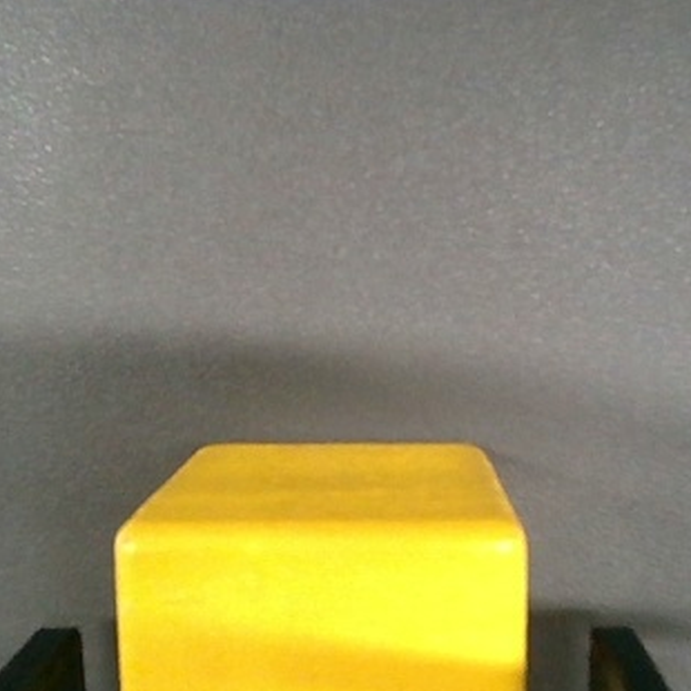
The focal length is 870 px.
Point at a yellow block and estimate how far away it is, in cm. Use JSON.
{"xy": [322, 600], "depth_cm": 10.0}
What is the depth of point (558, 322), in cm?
14.9
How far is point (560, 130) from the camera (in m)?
0.15
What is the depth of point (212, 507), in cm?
10.8
